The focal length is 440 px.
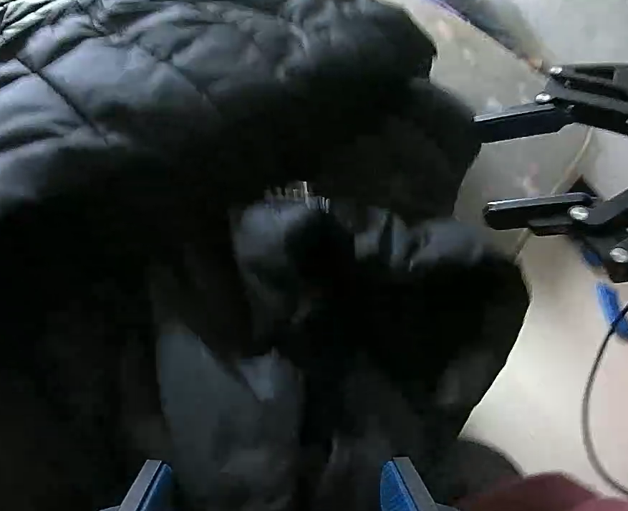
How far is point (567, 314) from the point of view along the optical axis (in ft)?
4.64

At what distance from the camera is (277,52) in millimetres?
220

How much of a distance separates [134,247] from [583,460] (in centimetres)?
145.6

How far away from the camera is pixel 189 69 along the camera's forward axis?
195mm

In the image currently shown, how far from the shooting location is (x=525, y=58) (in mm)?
1593

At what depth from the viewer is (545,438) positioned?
1099mm

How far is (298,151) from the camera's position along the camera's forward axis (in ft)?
0.72

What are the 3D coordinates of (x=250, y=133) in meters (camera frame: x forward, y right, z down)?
(0.198, -0.028, -0.058)

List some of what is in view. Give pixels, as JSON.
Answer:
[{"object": "cable", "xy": [586, 417]}]

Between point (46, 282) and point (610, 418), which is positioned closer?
point (46, 282)

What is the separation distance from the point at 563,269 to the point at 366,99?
1623mm

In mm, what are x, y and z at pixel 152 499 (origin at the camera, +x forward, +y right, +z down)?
(80, -35, 53)

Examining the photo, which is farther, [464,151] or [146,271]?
[464,151]

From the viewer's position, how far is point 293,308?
147 mm

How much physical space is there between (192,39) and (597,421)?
1.57 m

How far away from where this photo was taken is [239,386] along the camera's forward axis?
136 mm

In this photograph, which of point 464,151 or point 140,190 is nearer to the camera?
point 140,190

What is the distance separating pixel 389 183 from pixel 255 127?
84 millimetres
